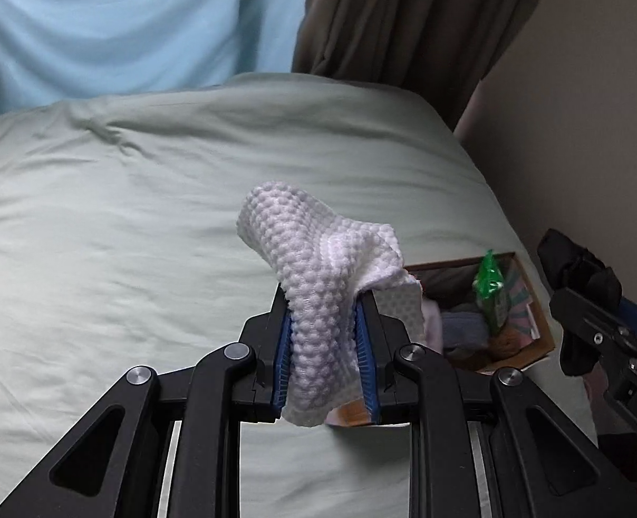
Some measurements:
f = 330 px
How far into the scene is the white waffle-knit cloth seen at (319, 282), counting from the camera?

About 10.7cm

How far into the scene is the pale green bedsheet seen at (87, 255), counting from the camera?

About 38.7cm

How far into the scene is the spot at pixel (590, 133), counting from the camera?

About 46.2cm

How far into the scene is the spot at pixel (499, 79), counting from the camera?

About 66.0cm

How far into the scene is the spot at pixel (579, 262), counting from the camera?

About 12.4cm

